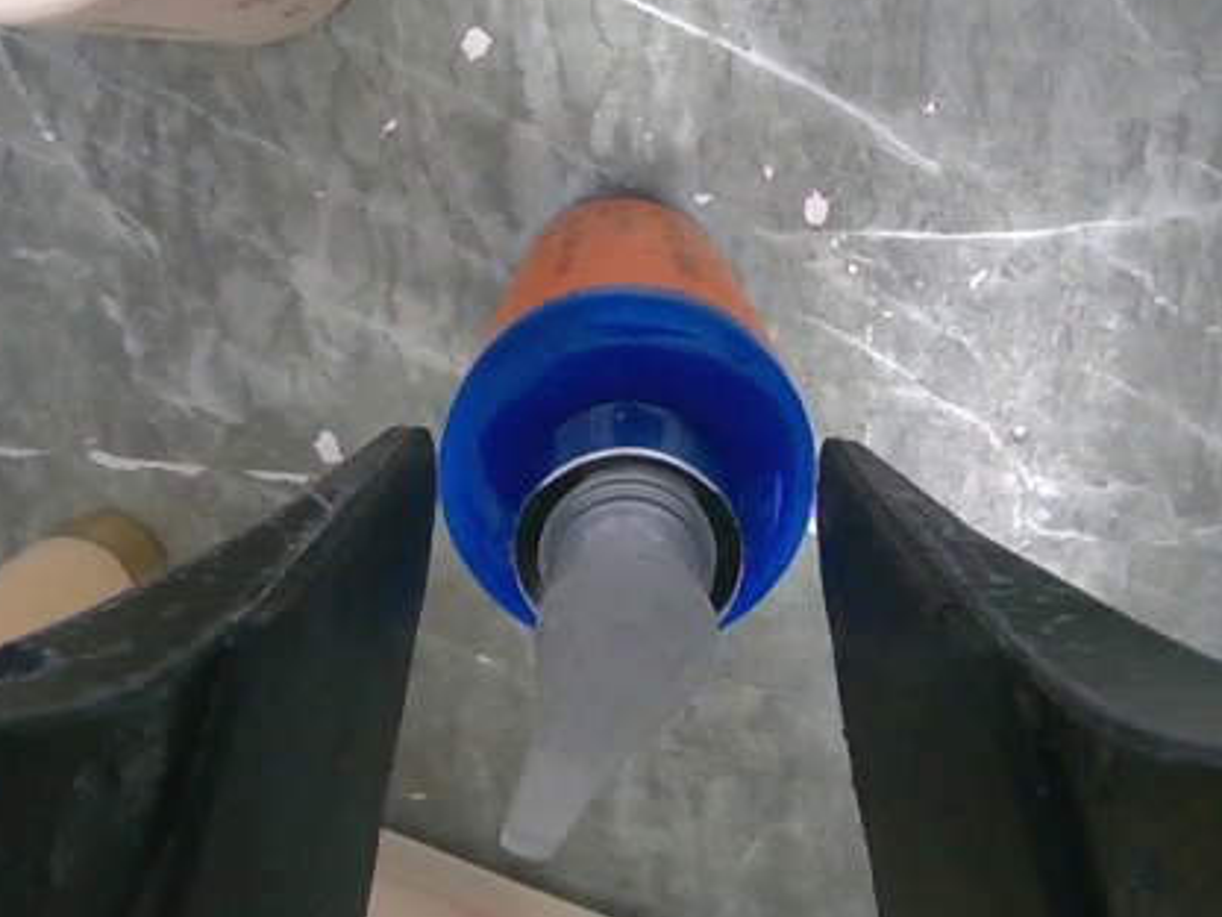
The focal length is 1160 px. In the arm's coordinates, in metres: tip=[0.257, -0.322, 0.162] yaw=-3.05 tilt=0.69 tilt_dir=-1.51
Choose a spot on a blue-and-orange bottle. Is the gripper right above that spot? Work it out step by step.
Blue-and-orange bottle: at (630, 457)
Going straight down, the gripper lands at: (644, 458)
Gap right in the image ≈ -0.003 m
Gap up in the image ≈ 0.002 m
Image right, in the arm's axes = (cos(yaw), sin(yaw)) = (cos(-3.05), sin(-3.05)) = (-0.996, -0.091)
Image up, in the arm's axes = (-sin(yaw), cos(yaw)) = (0.091, -0.996)
Move = gap right × image right + gap up × image up = -0.003 × (-0.996, -0.091) + 0.002 × (0.091, -0.996) = (0.003, -0.002) m
Target = tip + move = (0.257, -0.322) + (0.003, -0.002) = (0.260, -0.324) m
Distance to move = √(0.003² + (-0.002)²) = 0.004 m
Lined up (within 0.02 m)? 0.004 < 0.02, so yes
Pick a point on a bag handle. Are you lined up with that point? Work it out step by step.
Bag handle: at (48, 586)
Going straight down, the gripper lands at: (644, 458)
Gap right in the image ≈ -0.139 m
Gap up in the image ≈ -0.066 m
Image right, in the arm's axes = (cos(yaw), sin(yaw)) = (cos(-3.05), sin(-3.05)) = (-0.996, -0.091)
Image up, in the arm's axes = (-sin(yaw), cos(yaw)) = (0.091, -0.996)
Move = gap right × image right + gap up × image up = -0.139 × (-0.996, -0.091) + (-0.066) × (0.091, -0.996) = (0.132, 0.078) m
Target = tip + move = (0.257, -0.322) + (0.132, 0.078) = (0.389, -0.244) m
Distance to move = √(0.132² + 0.078²) = 0.153 m
Lined up (within 0.02 m)? 0.153 ≥ 0.02, so no
